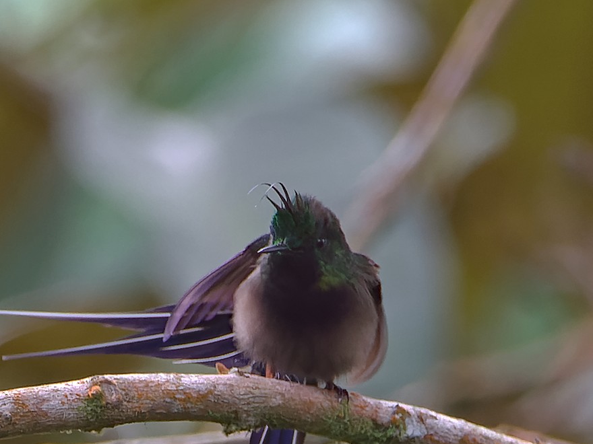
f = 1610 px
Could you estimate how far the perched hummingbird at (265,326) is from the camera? About 296 millimetres
